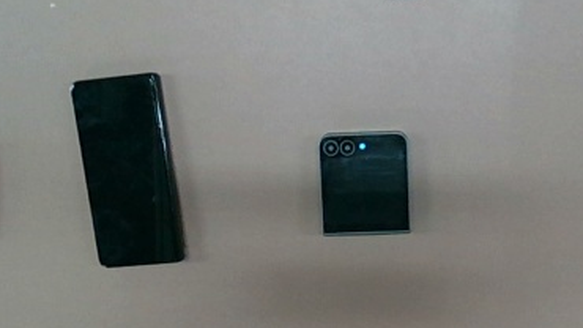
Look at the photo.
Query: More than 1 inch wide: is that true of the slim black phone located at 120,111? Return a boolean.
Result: True
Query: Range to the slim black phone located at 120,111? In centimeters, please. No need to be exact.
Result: The depth is 49 centimeters.
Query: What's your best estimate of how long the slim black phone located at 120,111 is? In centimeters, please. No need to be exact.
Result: around 16 centimeters
